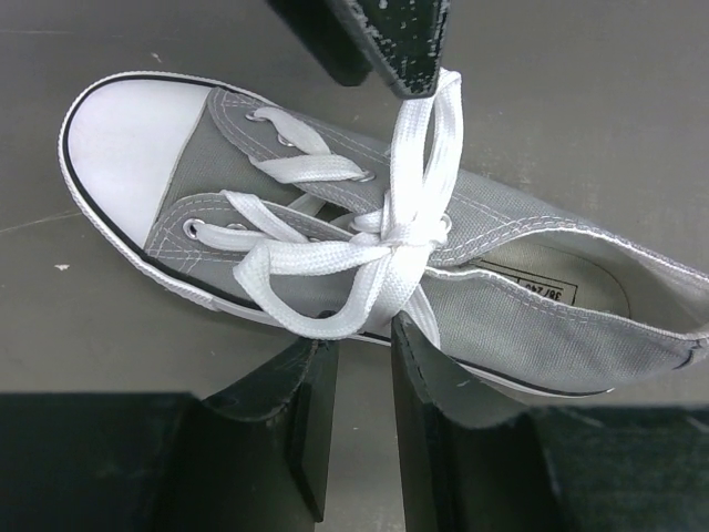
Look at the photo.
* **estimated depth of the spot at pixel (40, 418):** 0.033 meters
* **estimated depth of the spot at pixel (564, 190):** 0.208 meters
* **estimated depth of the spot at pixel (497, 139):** 0.211 meters
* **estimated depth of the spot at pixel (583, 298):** 0.177 meters
